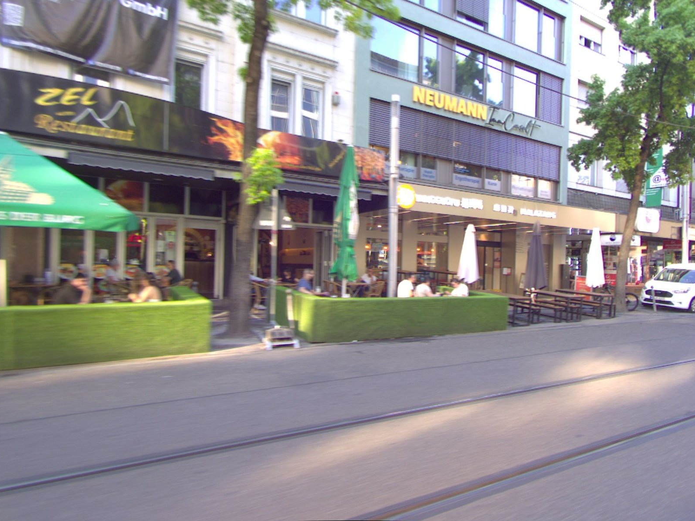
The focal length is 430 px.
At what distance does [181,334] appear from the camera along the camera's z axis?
7.12 m

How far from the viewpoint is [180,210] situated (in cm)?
1223

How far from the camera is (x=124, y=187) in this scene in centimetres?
1154

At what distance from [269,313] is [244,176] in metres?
2.58

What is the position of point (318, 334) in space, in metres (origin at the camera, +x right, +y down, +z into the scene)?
(-0.56, 1.39, 8.29)

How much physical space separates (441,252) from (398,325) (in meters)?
8.64

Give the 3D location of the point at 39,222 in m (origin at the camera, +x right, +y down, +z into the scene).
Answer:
(-4.19, -0.49, 5.91)

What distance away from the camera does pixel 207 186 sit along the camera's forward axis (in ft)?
40.7

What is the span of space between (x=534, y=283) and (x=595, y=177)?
13.2 m

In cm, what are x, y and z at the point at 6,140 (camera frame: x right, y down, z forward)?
(-551, -186, 703)

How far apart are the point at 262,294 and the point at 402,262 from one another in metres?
6.07

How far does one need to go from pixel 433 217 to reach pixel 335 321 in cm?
1062

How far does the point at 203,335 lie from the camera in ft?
23.8

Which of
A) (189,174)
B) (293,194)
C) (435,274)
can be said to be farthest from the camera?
(435,274)

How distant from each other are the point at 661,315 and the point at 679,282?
344 centimetres

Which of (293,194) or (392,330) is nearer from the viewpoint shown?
(392,330)

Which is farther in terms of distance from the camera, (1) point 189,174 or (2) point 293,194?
(2) point 293,194

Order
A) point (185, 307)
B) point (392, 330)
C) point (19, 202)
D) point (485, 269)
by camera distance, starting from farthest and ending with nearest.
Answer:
point (485, 269) > point (392, 330) > point (185, 307) > point (19, 202)

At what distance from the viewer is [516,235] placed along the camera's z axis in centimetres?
1897

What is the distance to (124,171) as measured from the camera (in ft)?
37.4

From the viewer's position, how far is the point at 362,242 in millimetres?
15012

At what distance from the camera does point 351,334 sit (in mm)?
8681
